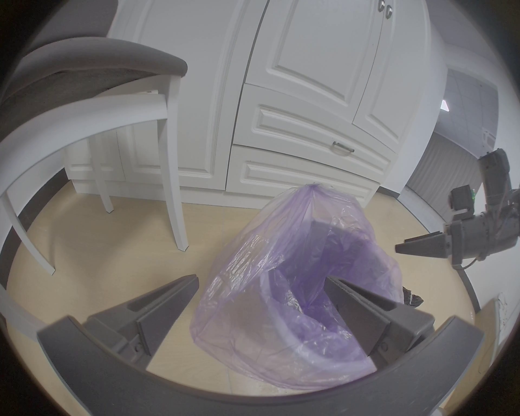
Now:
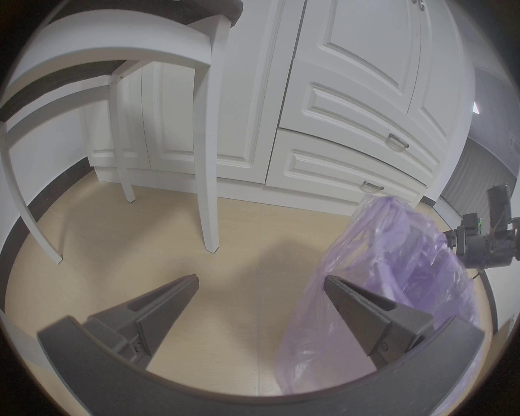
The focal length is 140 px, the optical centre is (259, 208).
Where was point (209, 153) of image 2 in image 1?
[173, 179]
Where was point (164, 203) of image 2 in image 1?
[139, 212]
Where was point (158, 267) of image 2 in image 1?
[141, 266]
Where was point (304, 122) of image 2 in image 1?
[254, 138]
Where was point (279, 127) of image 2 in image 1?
[233, 144]
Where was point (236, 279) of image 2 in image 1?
[203, 270]
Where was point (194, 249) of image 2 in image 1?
[169, 249]
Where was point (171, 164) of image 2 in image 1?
[144, 177]
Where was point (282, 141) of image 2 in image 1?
[236, 155]
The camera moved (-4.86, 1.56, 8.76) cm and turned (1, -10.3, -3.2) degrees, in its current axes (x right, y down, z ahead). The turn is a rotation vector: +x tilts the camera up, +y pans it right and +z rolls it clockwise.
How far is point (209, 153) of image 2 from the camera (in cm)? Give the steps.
In image 1: (173, 179)
Lens distortion: too large to triangulate
Estimated depth ≈ 18.2 cm
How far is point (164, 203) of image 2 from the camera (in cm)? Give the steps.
In image 1: (139, 212)
Lens distortion: too large to triangulate
Estimated depth ≈ 42.0 cm
